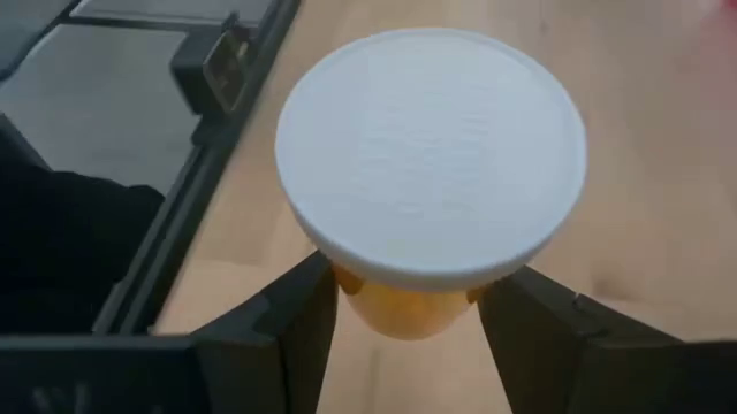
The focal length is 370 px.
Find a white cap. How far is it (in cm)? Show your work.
Position in the image: (431, 133)
Opposite edges: (276, 159), (585, 159)
Size in the image = 585 - 276 = 309 px
True size ~ 4.3 cm
Depth = focal length * true size / size in the image = 370 * 4.3 / 309 = 5.1 cm
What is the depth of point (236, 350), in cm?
4.7
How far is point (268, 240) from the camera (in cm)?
22.3
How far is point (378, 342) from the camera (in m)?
0.190
